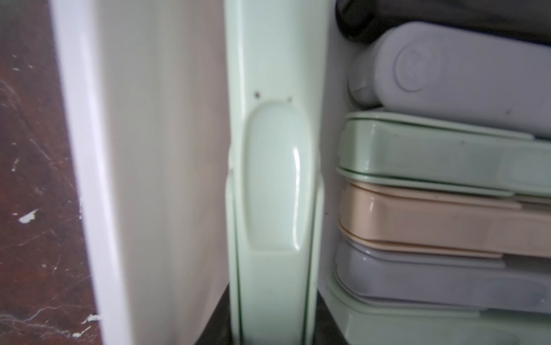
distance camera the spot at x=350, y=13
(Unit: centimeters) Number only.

8.3

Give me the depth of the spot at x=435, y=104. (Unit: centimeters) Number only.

7.7

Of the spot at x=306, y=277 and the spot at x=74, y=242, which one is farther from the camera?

spot at x=74, y=242

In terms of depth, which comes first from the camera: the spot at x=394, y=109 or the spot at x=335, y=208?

spot at x=394, y=109

